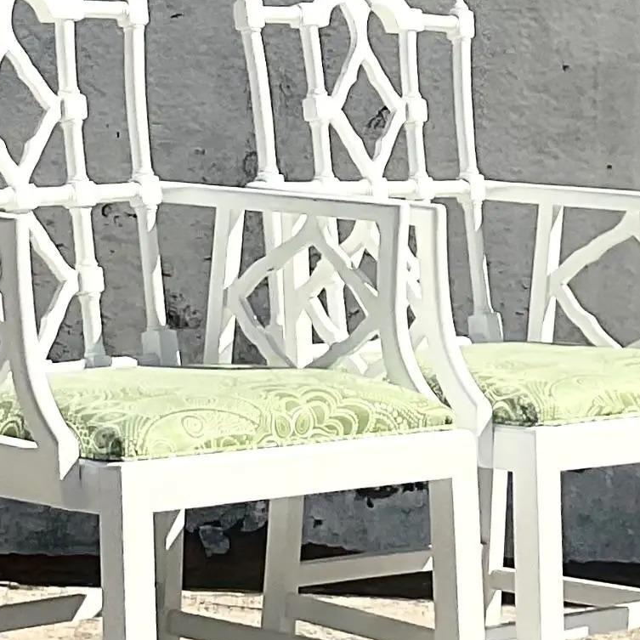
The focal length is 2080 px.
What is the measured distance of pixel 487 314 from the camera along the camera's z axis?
315 centimetres

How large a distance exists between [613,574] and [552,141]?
2.86 ft

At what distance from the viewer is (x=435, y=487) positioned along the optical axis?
98.5 inches

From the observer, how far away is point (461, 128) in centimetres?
319

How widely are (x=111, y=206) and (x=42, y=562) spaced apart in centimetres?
74

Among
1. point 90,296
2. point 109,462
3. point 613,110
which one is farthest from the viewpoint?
point 613,110

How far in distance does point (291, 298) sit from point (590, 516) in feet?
4.82

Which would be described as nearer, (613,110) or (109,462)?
(109,462)

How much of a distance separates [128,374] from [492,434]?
1.50 feet

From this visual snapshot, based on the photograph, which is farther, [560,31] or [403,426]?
[560,31]

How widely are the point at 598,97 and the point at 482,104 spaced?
0.76 ft

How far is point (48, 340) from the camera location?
2641 mm

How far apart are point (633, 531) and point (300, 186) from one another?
1475mm

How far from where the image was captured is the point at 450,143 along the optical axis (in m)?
4.16

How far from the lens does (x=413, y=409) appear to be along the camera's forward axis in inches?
97.6

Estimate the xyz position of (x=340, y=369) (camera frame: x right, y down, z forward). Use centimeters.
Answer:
(3, 7, 274)

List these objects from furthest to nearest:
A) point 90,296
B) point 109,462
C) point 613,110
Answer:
point 613,110, point 90,296, point 109,462

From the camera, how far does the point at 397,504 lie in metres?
4.22

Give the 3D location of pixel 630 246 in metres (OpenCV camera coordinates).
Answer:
(0.62, -0.15, 4.12)

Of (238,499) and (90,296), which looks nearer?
(238,499)

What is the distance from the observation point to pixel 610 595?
9.73 feet

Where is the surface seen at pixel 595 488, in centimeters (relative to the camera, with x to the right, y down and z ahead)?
(55, 34, 417)

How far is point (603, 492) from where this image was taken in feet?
13.7
